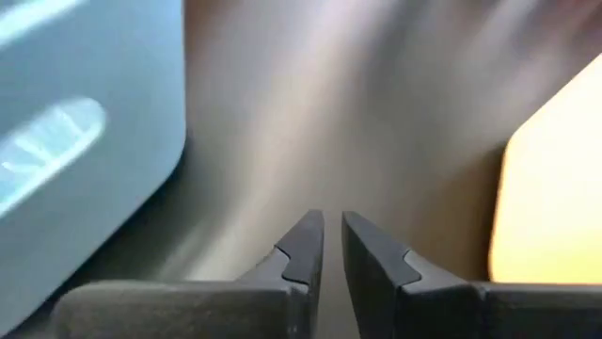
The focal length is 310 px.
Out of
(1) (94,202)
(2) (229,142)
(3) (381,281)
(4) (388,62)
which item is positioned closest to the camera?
(3) (381,281)

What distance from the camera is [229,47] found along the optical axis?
0.682ft

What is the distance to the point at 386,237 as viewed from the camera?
0.081m

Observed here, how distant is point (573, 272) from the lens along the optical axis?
0.377ft

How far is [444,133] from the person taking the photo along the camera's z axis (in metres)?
0.213

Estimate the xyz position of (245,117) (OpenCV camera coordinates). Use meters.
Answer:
(-0.036, -0.034, 0.189)

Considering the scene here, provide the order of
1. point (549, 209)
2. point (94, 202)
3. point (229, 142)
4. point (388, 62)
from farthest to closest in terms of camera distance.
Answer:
point (388, 62) → point (229, 142) → point (549, 209) → point (94, 202)

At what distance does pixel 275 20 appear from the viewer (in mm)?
225

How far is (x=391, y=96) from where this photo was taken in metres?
0.217

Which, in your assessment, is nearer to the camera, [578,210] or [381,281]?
[381,281]

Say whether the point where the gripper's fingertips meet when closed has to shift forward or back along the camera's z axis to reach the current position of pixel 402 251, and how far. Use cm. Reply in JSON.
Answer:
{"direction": "back", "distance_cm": 3.7}

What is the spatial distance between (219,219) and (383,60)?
166mm

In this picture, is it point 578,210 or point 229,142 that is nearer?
point 578,210

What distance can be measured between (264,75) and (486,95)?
0.562 ft

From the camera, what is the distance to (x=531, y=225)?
0.149 meters

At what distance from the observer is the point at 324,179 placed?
0.183 m

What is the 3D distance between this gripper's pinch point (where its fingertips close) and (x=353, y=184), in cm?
7.9

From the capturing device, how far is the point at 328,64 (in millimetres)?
218

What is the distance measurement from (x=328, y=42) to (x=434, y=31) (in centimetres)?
9.7

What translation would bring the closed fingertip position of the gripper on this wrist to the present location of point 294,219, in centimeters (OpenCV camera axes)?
(-1.5, 0.7, 6.1)

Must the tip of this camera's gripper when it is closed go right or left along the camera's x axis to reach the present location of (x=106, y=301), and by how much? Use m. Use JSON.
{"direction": "left", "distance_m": 0.033}

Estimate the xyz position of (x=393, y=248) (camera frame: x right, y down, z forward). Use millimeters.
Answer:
(22, 18, 74)

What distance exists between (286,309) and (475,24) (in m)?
0.315

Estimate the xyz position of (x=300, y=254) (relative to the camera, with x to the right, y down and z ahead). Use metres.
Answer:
(-0.001, 0.019, 0.071)

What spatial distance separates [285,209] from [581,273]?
0.129 meters

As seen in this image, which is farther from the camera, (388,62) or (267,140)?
(388,62)

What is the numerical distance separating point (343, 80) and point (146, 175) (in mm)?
143
